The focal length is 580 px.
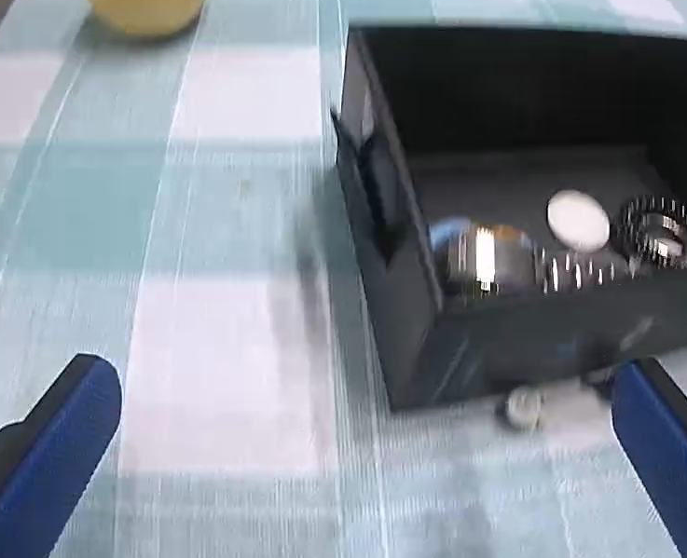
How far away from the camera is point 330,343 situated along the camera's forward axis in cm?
20.0

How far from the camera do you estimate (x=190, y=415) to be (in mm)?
182

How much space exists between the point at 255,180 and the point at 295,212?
2.4 centimetres

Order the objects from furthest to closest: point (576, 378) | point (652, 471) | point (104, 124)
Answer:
1. point (104, 124)
2. point (576, 378)
3. point (652, 471)

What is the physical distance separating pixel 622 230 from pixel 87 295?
220 mm

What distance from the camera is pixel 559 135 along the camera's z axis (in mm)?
251

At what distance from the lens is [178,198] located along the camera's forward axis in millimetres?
230

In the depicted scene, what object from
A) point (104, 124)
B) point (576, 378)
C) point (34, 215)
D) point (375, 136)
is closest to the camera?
point (375, 136)

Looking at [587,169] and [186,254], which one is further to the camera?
[587,169]

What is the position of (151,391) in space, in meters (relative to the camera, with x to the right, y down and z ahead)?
(-0.065, 0.039, 0.185)

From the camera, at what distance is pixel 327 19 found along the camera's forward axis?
309 millimetres

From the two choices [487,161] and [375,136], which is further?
[487,161]

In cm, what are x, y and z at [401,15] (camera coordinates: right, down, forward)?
(3.4, -15.8, 31.8)

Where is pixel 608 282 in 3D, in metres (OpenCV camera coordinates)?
(0.067, 0.002, 0.135)

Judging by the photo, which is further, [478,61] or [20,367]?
[478,61]

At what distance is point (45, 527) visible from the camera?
0.08 m

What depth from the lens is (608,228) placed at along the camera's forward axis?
23.2 centimetres

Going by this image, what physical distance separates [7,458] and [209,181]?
176 mm

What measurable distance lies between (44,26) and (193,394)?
257mm

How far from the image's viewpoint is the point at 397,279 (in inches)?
6.29

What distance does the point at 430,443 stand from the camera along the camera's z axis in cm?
18.3

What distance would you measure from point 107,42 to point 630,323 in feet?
0.97

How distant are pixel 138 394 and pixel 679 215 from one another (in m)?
0.24
